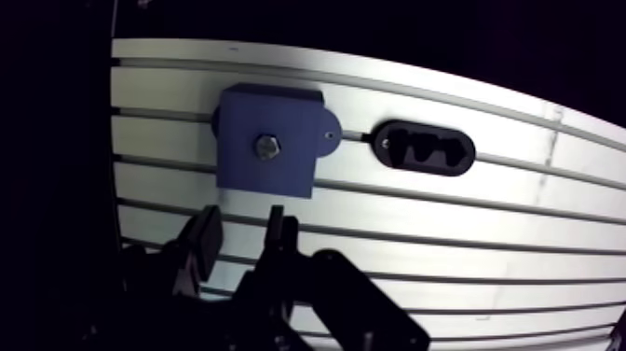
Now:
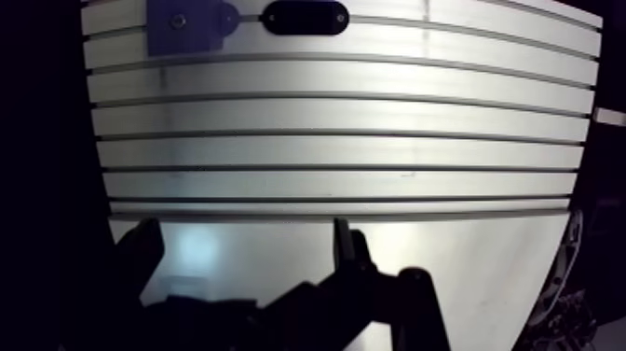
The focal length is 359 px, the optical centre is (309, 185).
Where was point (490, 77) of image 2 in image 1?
[585, 226]
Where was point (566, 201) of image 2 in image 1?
[610, 328]
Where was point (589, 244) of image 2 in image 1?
hidden
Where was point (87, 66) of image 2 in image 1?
[115, 151]
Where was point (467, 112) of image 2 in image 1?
[554, 260]
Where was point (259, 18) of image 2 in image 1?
[364, 137]
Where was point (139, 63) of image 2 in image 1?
[189, 162]
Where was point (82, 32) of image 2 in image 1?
[111, 101]
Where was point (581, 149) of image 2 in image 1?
out of view
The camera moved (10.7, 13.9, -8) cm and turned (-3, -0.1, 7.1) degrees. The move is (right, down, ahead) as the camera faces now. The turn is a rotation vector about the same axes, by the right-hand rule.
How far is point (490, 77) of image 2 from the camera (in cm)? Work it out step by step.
In image 1: (585, 226)
Lens distortion: too large to triangulate
Depth by eye ≈ 43.9 cm
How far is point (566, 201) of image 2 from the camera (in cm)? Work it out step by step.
In image 1: (610, 328)
Lens distortion: too large to triangulate
Depth by eye ≈ 52.7 cm
